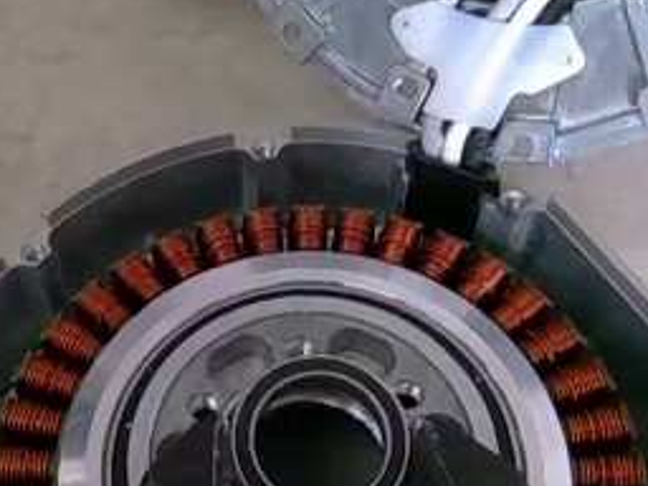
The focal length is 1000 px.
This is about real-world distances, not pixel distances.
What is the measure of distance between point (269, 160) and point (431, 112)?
0.068 ft

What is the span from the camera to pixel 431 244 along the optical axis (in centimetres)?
11.3

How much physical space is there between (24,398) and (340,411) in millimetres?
34

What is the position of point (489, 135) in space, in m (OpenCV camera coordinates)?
(0.020, -0.013, 0.127)

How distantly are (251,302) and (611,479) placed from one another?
0.04 m

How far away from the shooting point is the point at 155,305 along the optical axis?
0.11 m

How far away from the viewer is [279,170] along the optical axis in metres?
0.13

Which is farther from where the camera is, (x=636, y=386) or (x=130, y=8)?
(x=130, y=8)

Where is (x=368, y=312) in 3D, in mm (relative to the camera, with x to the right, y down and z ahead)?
(4, 7, 106)

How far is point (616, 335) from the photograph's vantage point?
11.0 centimetres

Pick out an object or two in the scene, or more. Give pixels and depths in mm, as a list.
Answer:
- motor housing (21, 459): 100 mm

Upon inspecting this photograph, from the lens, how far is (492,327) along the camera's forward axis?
0.345ft

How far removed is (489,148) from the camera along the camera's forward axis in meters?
0.13

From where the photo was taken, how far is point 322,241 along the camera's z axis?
0.12 meters

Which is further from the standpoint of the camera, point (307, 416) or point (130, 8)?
point (130, 8)

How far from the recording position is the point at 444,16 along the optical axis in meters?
0.12
